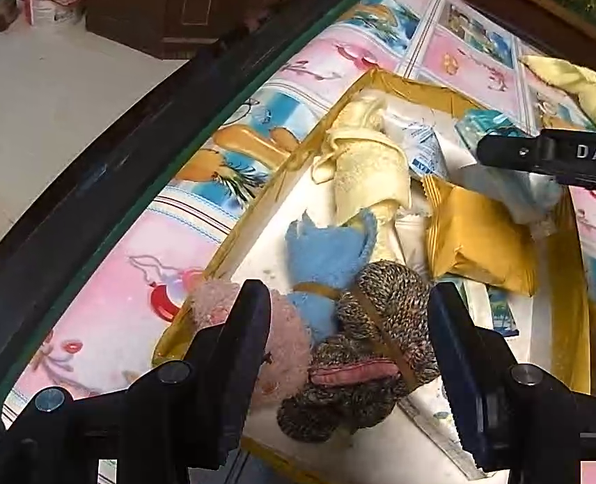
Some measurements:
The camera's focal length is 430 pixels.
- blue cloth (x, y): (327,251)
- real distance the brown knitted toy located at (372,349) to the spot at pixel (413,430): 5.8 cm
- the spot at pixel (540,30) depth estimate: 107.7 cm
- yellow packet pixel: (478,243)
